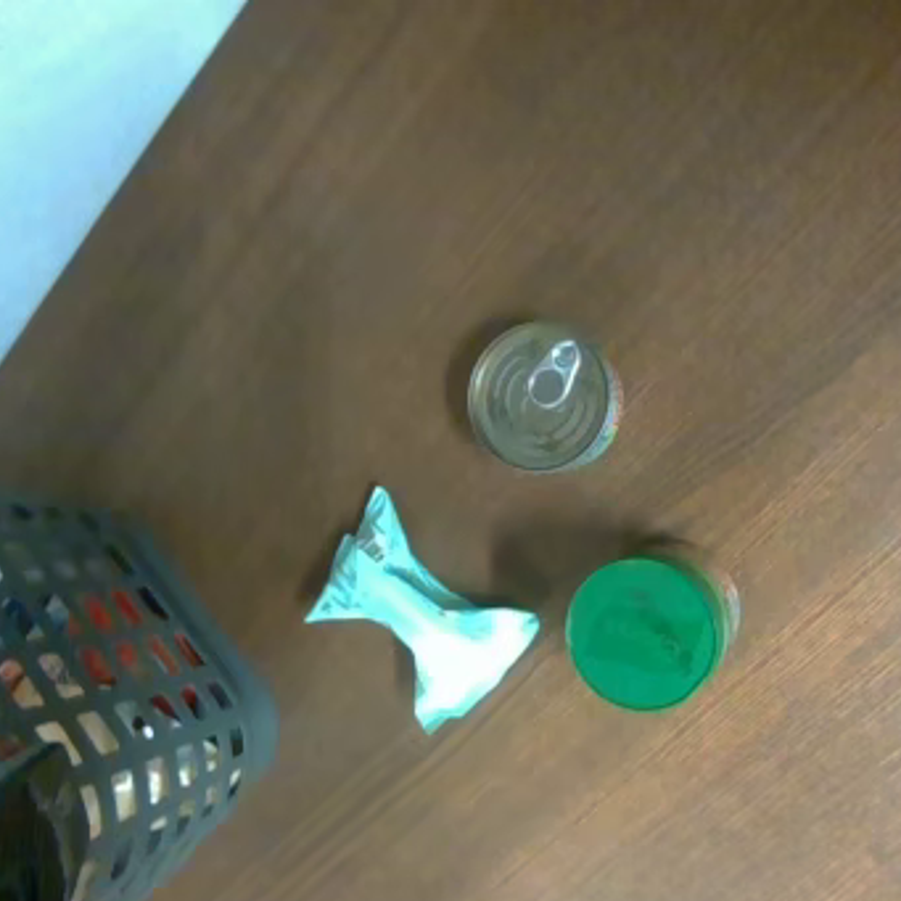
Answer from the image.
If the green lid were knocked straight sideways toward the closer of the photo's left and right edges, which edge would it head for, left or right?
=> right
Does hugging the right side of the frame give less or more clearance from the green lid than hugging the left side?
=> less
